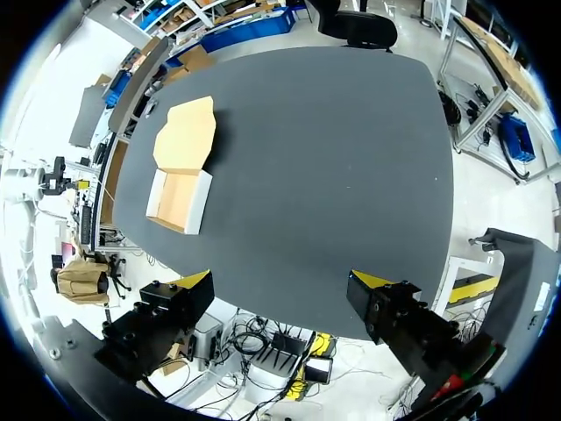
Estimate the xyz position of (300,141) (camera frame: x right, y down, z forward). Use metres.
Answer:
(0.035, -0.135, 0.341)

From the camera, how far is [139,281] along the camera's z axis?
1.581 metres

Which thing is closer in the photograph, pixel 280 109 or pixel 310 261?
pixel 310 261

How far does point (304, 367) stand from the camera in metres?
0.875

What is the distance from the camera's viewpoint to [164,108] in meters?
0.557

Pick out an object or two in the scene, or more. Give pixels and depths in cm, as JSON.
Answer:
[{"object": "box", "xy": [180, 198], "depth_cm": 42.7}]

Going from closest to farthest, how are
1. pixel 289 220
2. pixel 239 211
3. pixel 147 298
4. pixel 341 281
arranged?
pixel 147 298 → pixel 341 281 → pixel 289 220 → pixel 239 211

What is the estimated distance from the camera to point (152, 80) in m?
1.799

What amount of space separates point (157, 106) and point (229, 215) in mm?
695

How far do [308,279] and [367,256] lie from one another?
108 mm

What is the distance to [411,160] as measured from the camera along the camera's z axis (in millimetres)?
268

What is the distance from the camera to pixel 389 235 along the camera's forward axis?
0.269 metres

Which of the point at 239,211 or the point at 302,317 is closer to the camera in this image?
the point at 302,317

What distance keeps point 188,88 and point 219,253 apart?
61.6 centimetres

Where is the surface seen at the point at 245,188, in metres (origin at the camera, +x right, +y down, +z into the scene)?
(-0.073, -0.046, 0.365)

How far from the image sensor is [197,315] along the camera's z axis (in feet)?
0.281

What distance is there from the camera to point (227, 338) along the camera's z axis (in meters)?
0.983

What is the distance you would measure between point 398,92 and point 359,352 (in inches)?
52.36
